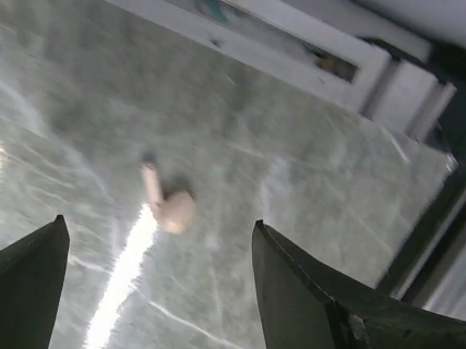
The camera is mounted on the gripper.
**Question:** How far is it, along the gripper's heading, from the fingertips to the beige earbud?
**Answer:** 29 millimetres.

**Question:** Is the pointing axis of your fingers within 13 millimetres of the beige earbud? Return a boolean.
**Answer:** False

